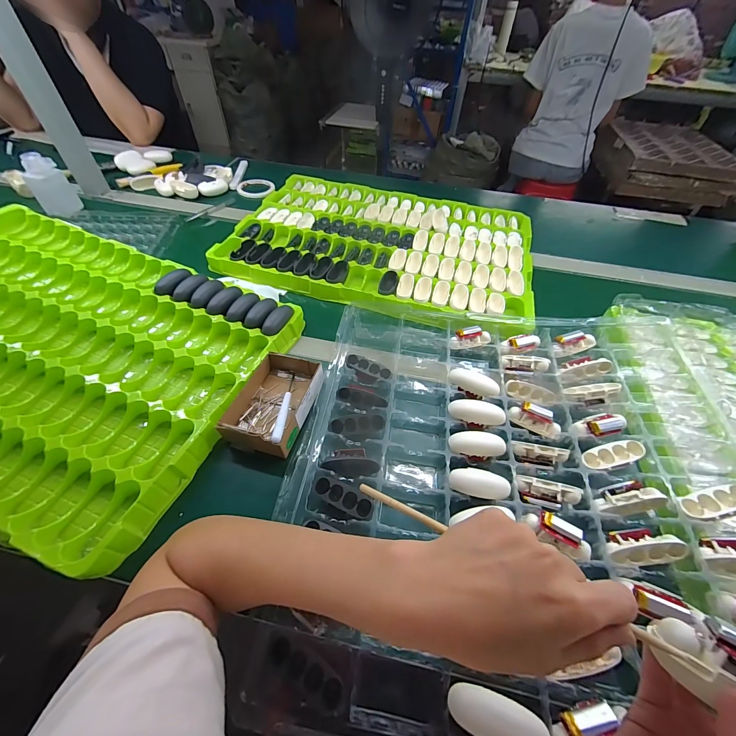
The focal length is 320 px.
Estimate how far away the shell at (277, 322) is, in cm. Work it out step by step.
Endpoints: (289, 306), (264, 335)
True span ≈ 5.7 cm
Span in the image = √((289 − 264)² + (335 − 306)²) = 38 px
Distance = focal length × true span / span in the image = 320 × 5.7 / 38 = 48.0 cm
